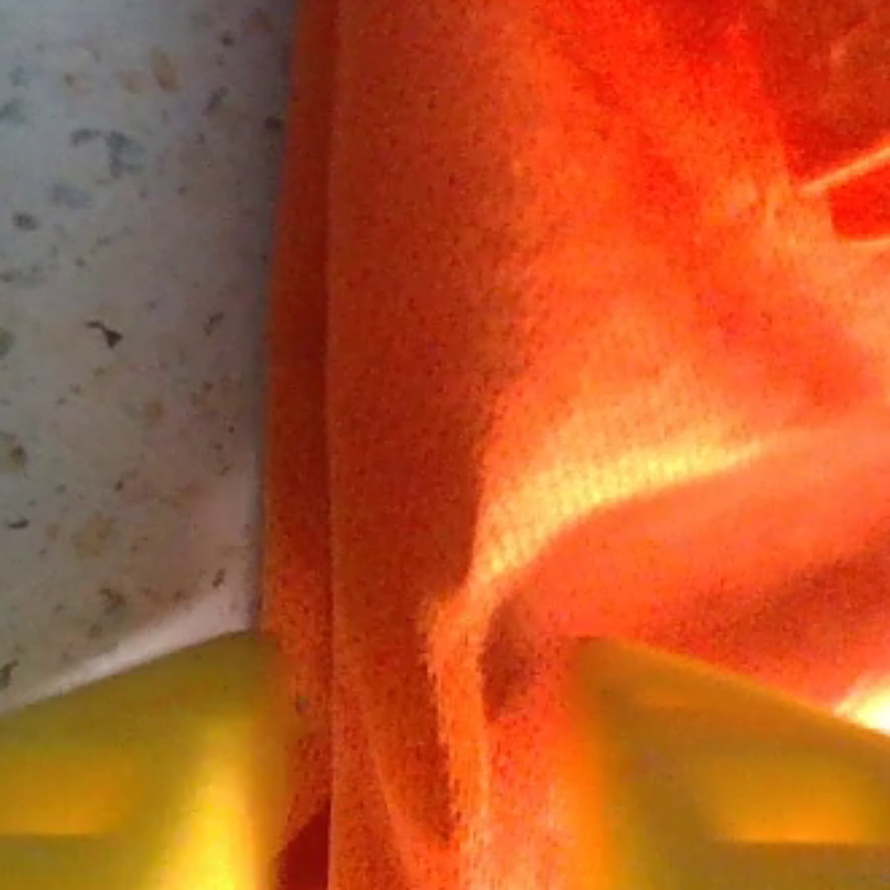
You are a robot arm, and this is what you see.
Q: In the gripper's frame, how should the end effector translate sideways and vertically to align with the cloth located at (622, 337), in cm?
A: right by 1.8 cm, up by 2.6 cm
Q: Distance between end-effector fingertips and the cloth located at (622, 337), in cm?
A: ~3.7 cm
